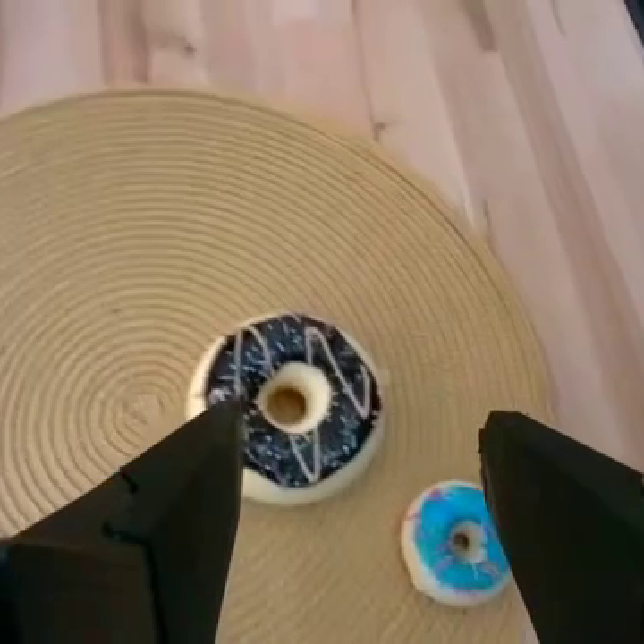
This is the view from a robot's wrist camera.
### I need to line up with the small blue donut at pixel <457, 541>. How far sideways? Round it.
5 centimeters right

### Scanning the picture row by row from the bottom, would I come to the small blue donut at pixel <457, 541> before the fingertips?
yes

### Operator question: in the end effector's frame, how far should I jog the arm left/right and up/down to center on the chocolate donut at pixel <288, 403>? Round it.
2 centimeters left, then 6 centimeters down

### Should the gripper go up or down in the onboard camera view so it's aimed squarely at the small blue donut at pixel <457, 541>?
down

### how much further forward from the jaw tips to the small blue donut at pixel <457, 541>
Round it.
around 10 centimeters

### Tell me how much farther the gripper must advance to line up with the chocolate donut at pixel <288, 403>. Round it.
around 13 centimeters

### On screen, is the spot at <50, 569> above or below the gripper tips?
below

